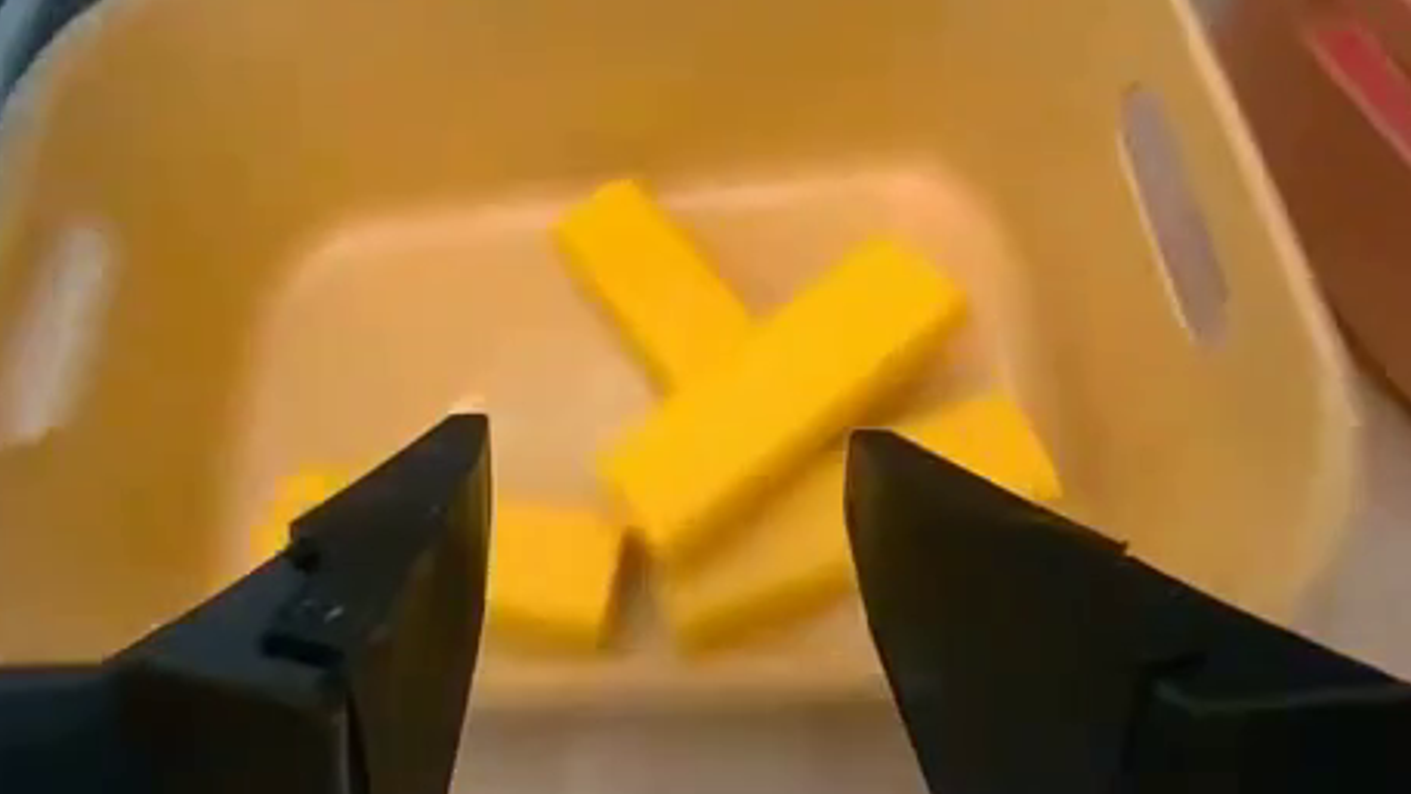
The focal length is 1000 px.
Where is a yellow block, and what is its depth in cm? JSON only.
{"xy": [708, 455], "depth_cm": 18.9}
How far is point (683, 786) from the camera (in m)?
0.183
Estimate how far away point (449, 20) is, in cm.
21.6
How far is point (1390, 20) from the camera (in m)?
0.154
